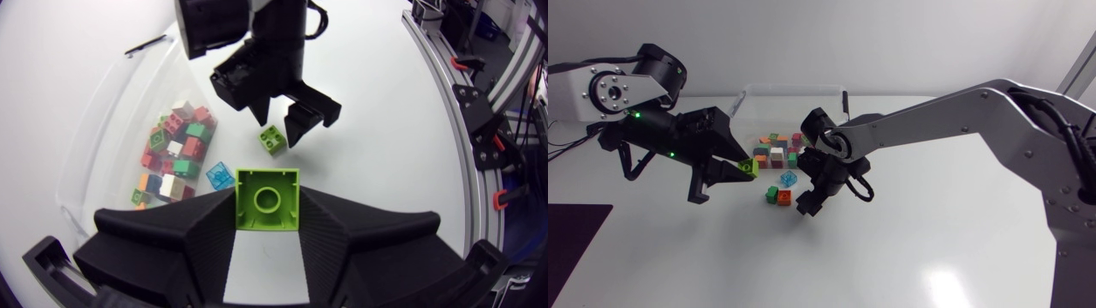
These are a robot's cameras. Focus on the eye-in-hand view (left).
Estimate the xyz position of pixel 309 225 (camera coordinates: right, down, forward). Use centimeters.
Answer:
(1.4, 2.9, 7.6)

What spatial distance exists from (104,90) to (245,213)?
0.336m

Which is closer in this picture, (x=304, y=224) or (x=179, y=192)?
(x=304, y=224)

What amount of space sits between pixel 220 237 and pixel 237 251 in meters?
0.221

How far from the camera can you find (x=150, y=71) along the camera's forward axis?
0.882 feet

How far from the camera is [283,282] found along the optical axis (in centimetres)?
22.7

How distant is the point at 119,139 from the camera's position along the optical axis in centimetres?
27.7

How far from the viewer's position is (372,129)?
28.0cm

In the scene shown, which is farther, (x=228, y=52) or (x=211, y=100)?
(x=228, y=52)

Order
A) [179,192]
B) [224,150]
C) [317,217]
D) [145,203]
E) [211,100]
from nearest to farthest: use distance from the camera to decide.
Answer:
[317,217] < [145,203] < [179,192] < [224,150] < [211,100]

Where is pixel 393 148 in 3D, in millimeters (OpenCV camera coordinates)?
(182, -6, 261)

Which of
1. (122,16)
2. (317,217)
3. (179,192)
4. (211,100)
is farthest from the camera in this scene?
(122,16)

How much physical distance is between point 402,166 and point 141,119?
33.7 centimetres

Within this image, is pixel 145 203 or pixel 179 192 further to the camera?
pixel 179 192

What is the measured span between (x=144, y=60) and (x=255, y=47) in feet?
0.691

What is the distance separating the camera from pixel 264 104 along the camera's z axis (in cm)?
27.0

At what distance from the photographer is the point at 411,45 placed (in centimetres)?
32.6

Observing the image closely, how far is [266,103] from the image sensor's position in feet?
0.889

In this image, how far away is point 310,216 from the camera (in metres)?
0.075

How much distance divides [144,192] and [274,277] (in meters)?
0.199

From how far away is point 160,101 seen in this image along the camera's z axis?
0.649ft

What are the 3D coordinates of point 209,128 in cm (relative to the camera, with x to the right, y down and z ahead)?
(-11.1, -4.3, 32.8)

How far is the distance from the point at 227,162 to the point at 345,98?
225 millimetres
